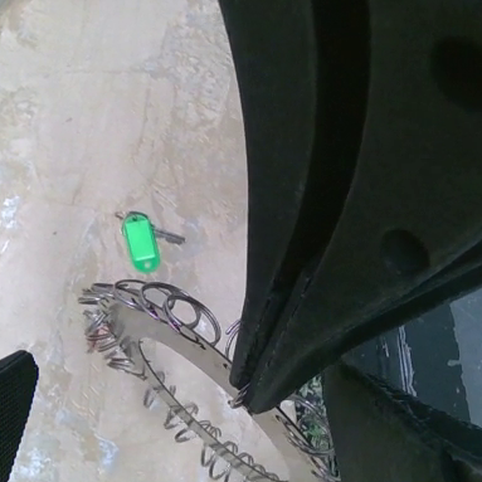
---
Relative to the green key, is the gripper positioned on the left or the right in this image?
right
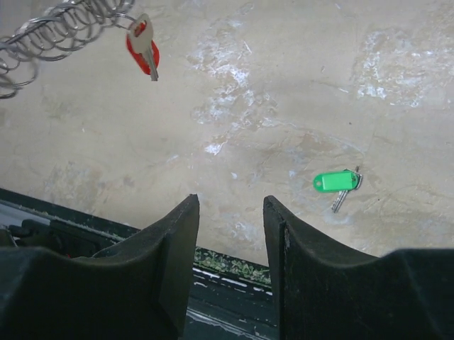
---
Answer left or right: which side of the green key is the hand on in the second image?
left
